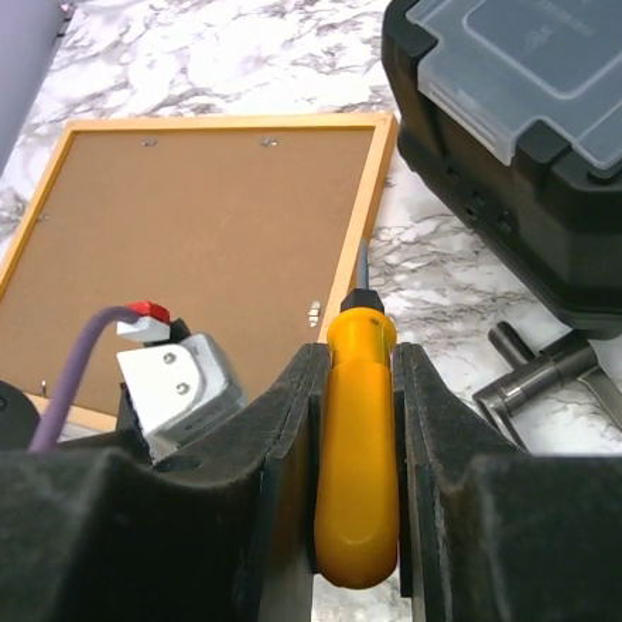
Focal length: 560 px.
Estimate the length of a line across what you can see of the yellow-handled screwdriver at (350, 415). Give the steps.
True span ≈ 1.5 cm
Endpoints: (323, 415), (393, 415)
Apparent span = 393 - 323 = 70 px
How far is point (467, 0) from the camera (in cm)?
27.8
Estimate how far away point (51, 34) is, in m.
0.842
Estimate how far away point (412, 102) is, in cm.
30.8
